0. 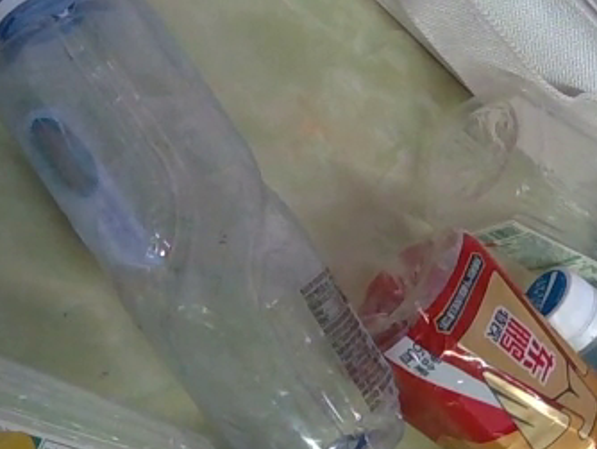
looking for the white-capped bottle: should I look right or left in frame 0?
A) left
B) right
A

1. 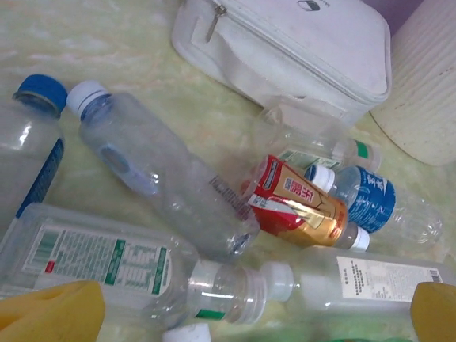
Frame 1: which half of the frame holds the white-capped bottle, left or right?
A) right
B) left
B

